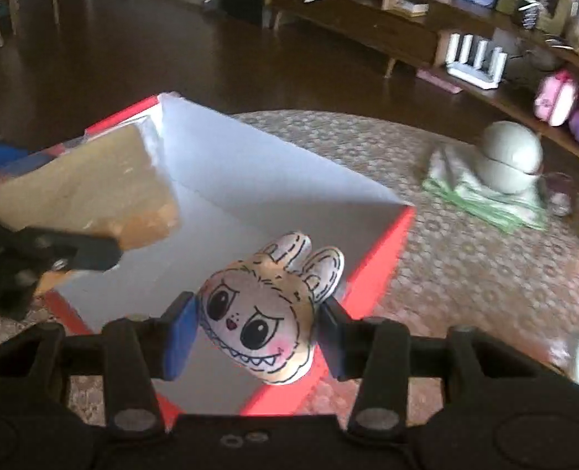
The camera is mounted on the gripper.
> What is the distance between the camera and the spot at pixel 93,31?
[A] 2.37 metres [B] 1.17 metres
[A]
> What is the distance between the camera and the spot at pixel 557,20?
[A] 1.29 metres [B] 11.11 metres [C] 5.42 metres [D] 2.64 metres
[A]
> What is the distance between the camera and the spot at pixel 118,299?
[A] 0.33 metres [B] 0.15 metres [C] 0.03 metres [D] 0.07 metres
[A]
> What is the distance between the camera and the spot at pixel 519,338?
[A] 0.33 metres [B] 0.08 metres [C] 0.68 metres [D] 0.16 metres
[A]
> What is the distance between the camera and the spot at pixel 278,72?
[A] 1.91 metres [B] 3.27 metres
[A]
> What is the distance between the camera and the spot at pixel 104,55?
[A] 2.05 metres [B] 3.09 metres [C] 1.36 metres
[A]
